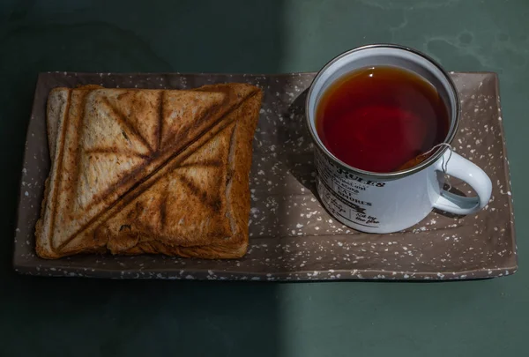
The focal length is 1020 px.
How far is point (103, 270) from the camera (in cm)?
56.8
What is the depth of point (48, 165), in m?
0.605
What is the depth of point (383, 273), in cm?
56.1
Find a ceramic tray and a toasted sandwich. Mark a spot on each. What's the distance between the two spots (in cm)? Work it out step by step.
Ceramic tray: at (296, 199), depth ~ 59.9 cm
Toasted sandwich: at (149, 172), depth ~ 58.3 cm
Difference in the image plane ~ 8.6 cm
Depth difference = 59.9 - 58.3 = 1.6 cm
Total distance = sqrt(difference in the image plane**2 + depth difference**2) = sqrt(8.6**2 + 1.6**2) = 8.7 cm
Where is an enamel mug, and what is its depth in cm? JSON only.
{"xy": [398, 186], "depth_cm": 53.5}
